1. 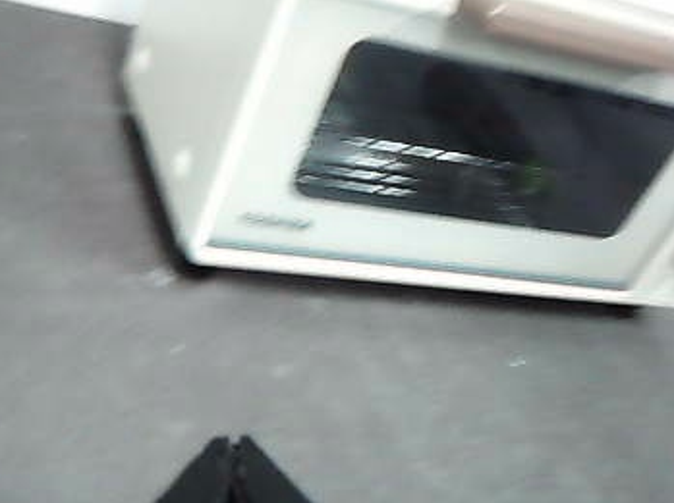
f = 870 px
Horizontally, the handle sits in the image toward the right.
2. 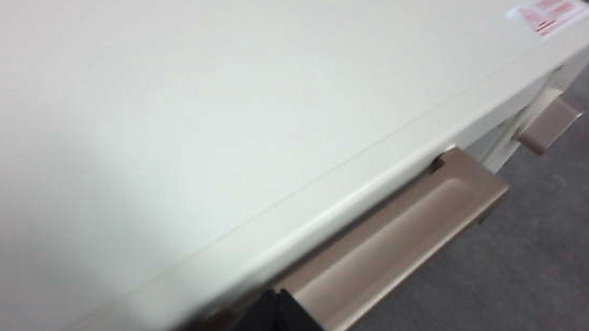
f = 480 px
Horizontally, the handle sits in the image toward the right.
